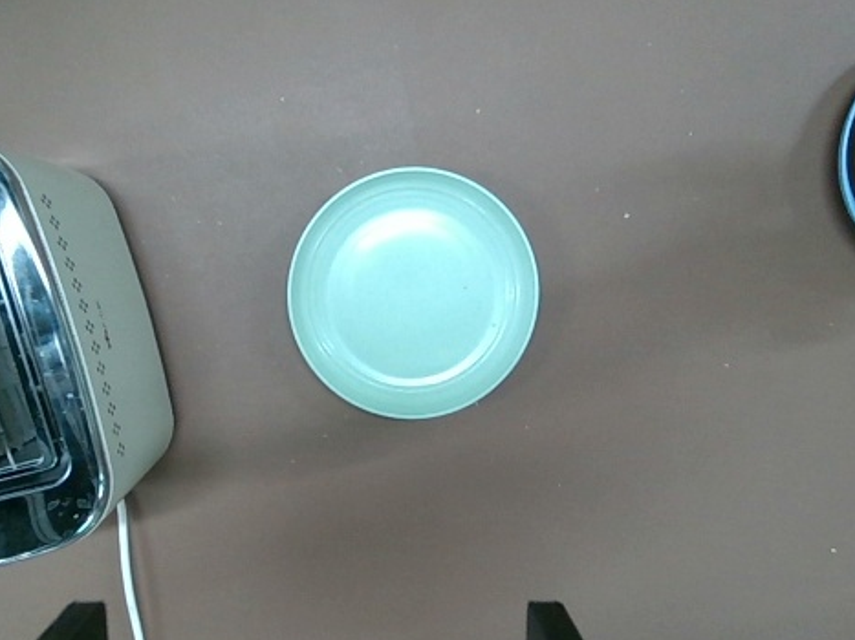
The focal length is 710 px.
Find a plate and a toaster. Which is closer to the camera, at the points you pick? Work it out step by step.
Plate: pixel (414, 271), depth ≈ 57.5 cm
Toaster: pixel (6, 247), depth ≈ 39.4 cm
Compare the depths: 39.4 < 57.5
Closer to the camera: toaster
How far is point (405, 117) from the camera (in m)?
0.57
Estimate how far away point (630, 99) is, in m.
0.57
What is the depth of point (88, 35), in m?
0.55
